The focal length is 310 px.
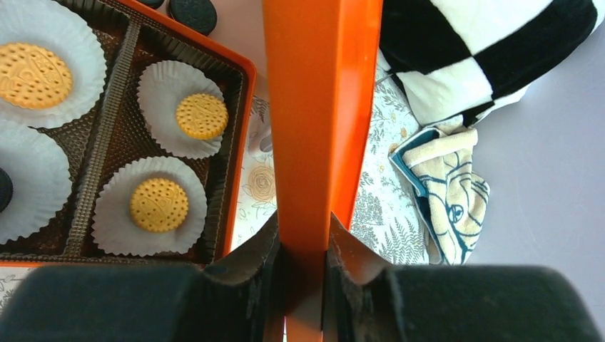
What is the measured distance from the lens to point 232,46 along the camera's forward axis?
333 millimetres

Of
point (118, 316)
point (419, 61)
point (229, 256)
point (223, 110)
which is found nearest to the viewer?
point (118, 316)

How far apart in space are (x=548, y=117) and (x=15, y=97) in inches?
28.37

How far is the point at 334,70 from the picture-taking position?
6.7cm

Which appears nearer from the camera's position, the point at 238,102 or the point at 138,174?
the point at 138,174

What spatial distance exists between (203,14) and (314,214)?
290 mm

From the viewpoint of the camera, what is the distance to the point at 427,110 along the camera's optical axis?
56.5cm

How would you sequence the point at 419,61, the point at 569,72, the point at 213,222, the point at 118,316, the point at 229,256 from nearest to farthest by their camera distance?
the point at 118,316 < the point at 229,256 < the point at 213,222 < the point at 419,61 < the point at 569,72

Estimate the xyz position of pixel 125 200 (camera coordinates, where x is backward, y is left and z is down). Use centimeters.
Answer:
(-24.9, 14.6, 2.1)

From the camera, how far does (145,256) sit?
246 mm

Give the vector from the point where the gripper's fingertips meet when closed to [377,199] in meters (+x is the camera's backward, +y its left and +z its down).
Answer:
(-0.341, -0.114, 0.021)

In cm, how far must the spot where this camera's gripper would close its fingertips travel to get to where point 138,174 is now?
17.6

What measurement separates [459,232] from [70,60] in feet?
1.999

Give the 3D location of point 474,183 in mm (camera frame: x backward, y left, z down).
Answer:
(-593, -326, 17)

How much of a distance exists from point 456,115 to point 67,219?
59.0 centimetres

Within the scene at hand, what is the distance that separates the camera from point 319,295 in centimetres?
10.5

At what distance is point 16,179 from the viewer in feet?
0.683

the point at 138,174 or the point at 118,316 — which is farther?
the point at 138,174

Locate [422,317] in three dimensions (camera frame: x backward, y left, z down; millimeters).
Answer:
(-30, -12, 14)

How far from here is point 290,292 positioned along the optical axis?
0.107 m

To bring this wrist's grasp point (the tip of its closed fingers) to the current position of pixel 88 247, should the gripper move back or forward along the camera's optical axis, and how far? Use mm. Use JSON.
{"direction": "forward", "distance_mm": 69}

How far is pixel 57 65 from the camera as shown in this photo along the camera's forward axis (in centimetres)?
23.1

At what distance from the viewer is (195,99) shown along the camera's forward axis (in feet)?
0.964

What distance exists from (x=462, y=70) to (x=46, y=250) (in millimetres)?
547

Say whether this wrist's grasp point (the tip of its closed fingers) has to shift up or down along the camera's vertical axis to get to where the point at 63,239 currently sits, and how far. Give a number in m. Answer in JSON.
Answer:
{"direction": "down", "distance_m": 0.025}

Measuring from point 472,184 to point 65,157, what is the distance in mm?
625
